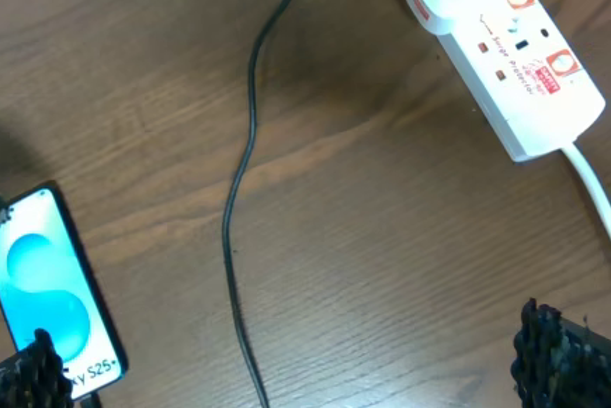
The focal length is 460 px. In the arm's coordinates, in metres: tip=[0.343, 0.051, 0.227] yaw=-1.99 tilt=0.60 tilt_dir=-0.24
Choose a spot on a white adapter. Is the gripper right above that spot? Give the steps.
White adapter: pixel (474, 3)
Spot straight below the gripper: (317, 304)
Gap right in the picture ≈ 0.101 m
Gap up in the picture ≈ 0.188 m
Picture right, in the arm's axes = (cos(yaw), sin(yaw)) = (cos(-1.99), sin(-1.99)) = (-0.407, -0.913)
Picture up, in the arm's axes = (-sin(yaw), cos(yaw)) = (0.913, -0.407)
Move = gap right × picture right + gap up × picture up = 0.101 × (-0.407, -0.913) + 0.188 × (0.913, -0.407) = (0.131, -0.169) m
Target = tip + move = (0.343, 0.051) + (0.131, -0.169) = (0.474, -0.118) m
Length of the move = √(0.131² + (-0.169)²) = 0.214 m
Lined up (within 0.02 m)? 0.214 ≥ 0.02, so no
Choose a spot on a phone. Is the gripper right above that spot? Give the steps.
Phone: pixel (37, 263)
Spot straight below the gripper: (317, 304)
Gap right in the picture ≈ -0.212 m
Gap up in the picture ≈ 0.027 m
Picture right, in the arm's axes = (cos(yaw), sin(yaw)) = (cos(-1.99), sin(-1.99)) = (-0.407, -0.913)
Picture up, in the arm's axes = (-sin(yaw), cos(yaw)) = (0.913, -0.407)
Move = gap right × picture right + gap up × picture up = -0.212 × (-0.407, -0.913) + 0.027 × (0.913, -0.407) = (0.111, 0.183) m
Target = tip + move = (0.343, 0.051) + (0.111, 0.183) = (0.454, 0.234) m
Length of the move = √(0.111² + 0.183²) = 0.214 m
Lined up (within 0.02 m)? 0.214 ≥ 0.02, so no
